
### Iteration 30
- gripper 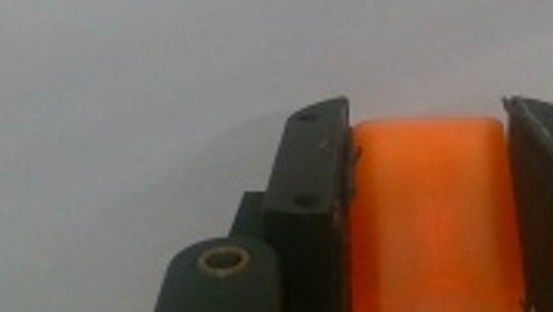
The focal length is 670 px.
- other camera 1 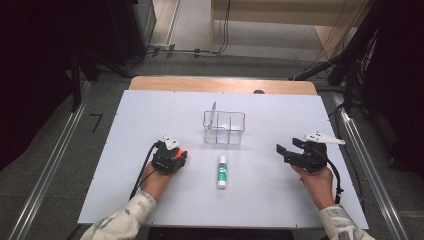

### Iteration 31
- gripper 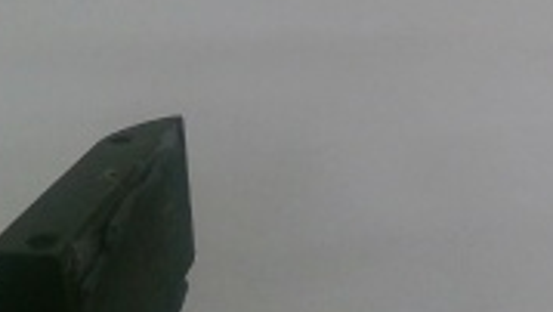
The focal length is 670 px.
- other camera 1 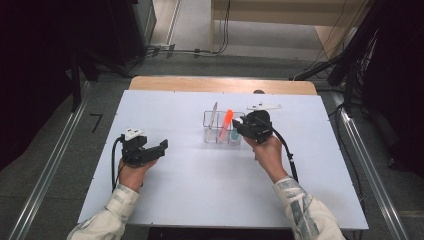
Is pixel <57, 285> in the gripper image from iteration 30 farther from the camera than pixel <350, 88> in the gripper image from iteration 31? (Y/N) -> N.
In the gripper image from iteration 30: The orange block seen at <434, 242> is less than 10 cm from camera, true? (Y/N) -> Y.
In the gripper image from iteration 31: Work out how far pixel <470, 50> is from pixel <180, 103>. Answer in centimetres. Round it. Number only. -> 9
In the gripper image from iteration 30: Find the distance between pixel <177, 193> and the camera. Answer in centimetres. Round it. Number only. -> 12
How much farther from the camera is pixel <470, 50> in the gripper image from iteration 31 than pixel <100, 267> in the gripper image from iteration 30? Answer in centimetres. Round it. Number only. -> 9
